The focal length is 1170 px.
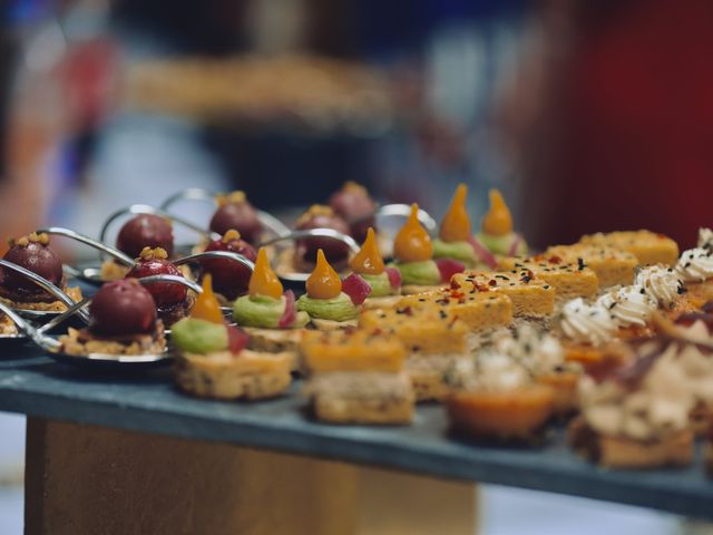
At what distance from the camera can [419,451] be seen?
181cm

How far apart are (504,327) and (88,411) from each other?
81cm

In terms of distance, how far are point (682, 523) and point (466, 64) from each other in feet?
9.78

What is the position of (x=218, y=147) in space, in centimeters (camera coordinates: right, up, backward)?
(-69, 60, -588)

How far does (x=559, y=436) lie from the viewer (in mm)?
1918

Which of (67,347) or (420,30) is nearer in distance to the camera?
(67,347)

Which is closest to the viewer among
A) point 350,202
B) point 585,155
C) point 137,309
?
point 137,309

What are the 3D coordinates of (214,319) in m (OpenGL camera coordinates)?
(-0.26, -0.09, -2.14)

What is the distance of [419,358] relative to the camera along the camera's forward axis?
2.09m

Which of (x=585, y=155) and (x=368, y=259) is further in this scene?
(x=585, y=155)

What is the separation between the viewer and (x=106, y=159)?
18.0 feet

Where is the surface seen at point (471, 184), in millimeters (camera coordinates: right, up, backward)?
(620, 446, -6305)

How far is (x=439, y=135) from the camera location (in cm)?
625

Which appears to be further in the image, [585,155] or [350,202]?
[585,155]

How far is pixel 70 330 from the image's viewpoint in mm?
2195

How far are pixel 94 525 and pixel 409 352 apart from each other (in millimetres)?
712

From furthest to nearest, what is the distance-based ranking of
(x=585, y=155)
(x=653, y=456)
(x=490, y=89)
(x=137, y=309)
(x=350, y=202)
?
(x=490, y=89)
(x=585, y=155)
(x=350, y=202)
(x=137, y=309)
(x=653, y=456)

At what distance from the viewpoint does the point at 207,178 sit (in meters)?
5.95

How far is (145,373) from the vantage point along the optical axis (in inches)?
86.2

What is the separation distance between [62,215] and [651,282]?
3257 mm

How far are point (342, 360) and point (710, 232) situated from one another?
1269 millimetres

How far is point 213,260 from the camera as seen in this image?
8.65 ft
